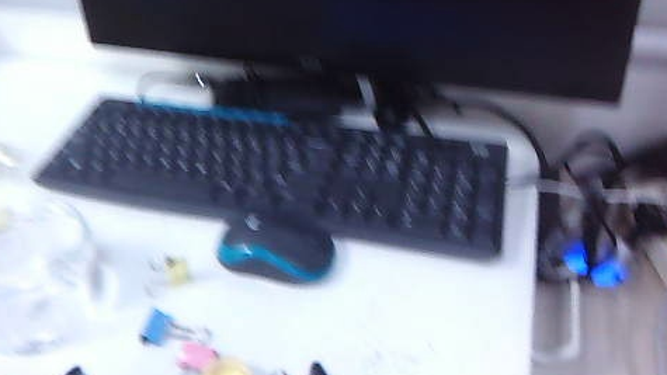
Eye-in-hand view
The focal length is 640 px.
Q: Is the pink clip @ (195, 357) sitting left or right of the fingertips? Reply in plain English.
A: For the pink clip @ (195, 357), it's left.
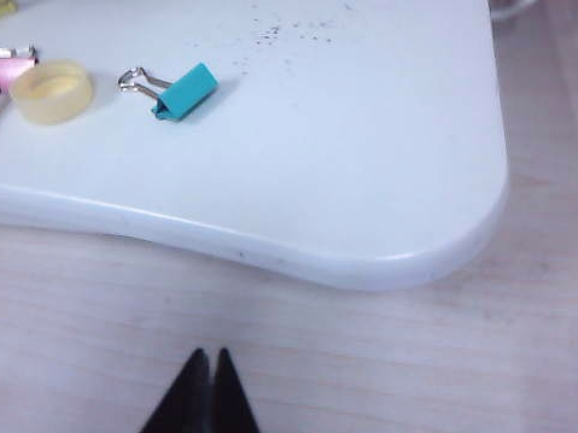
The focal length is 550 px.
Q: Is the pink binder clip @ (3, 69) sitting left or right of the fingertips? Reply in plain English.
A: For the pink binder clip @ (3, 69), it's left.
